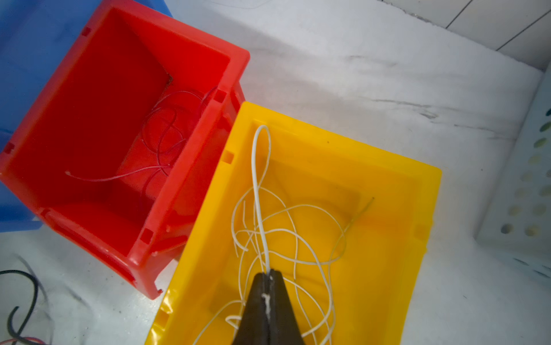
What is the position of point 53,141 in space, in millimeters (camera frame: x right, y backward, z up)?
(-158, -142, 21)

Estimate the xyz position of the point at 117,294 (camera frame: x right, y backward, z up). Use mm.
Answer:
(-143, -182, -108)

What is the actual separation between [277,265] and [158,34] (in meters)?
0.199

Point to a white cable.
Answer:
[256, 191]

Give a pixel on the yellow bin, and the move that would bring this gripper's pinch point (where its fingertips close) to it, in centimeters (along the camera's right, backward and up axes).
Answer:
[387, 167], offset (6.6, -1.2, 5.3)

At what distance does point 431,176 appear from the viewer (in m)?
0.104

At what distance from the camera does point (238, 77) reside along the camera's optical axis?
4.91 inches

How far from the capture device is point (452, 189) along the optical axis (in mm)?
176

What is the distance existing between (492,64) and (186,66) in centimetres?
29.6

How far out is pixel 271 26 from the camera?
0.217 metres

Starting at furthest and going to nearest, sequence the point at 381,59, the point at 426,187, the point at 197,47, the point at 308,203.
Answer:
the point at 381,59 → the point at 308,203 → the point at 197,47 → the point at 426,187

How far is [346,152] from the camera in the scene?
0.111m

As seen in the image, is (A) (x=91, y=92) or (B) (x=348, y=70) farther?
(B) (x=348, y=70)

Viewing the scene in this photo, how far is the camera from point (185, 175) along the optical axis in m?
0.116

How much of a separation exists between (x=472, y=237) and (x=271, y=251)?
177 millimetres

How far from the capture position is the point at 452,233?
0.170 meters

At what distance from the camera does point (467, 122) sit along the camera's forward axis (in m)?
0.184

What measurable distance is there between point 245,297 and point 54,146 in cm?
18.7

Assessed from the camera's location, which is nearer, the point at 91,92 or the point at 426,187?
the point at 426,187
